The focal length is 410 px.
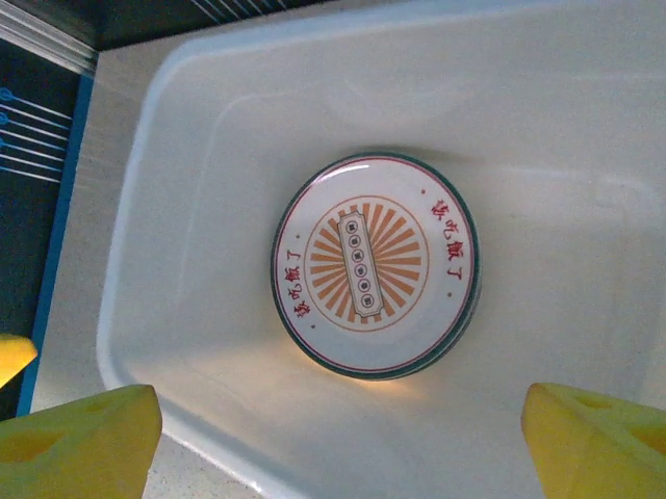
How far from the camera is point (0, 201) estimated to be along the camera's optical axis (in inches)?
24.26

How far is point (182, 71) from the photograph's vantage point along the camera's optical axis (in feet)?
0.81

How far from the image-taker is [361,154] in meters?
0.34

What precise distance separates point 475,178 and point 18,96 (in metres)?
0.69

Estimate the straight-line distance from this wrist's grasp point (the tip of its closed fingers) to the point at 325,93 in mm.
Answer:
203

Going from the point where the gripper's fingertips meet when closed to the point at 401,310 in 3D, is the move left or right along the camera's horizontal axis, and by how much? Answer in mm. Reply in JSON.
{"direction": "right", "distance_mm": 50}

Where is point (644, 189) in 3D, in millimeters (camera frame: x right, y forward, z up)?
(209, 271, 43)

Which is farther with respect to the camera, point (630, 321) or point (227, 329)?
point (227, 329)

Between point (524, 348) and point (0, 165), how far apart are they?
29.38 inches

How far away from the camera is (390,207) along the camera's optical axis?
0.33 meters

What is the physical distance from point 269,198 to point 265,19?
0.844 ft

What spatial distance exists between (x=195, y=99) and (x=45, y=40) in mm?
555

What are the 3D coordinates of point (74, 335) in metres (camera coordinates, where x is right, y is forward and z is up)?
(-0.387, 0.601, -0.122)

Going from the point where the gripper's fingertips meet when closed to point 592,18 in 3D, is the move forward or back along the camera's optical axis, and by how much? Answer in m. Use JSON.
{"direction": "forward", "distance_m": 0.052}

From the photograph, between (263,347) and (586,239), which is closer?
(586,239)

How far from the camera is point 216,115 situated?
0.27 metres

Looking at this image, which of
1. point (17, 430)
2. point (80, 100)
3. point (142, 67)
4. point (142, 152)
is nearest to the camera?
point (17, 430)

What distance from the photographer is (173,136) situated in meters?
0.27

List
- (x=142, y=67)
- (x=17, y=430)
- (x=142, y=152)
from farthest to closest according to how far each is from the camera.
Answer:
(x=142, y=67) > (x=142, y=152) > (x=17, y=430)

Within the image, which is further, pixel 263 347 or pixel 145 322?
pixel 263 347

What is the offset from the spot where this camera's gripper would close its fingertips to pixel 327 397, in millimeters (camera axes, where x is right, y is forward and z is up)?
(-7, 241, -84)

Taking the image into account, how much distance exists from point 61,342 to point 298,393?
484mm

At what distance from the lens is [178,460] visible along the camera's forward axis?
464 mm

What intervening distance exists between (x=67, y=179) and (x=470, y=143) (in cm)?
66.2

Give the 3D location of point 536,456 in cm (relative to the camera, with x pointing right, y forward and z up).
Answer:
(4.5, 8.9, -4.5)

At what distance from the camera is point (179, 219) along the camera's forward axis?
0.934 feet

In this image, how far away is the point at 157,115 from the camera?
25.9 centimetres
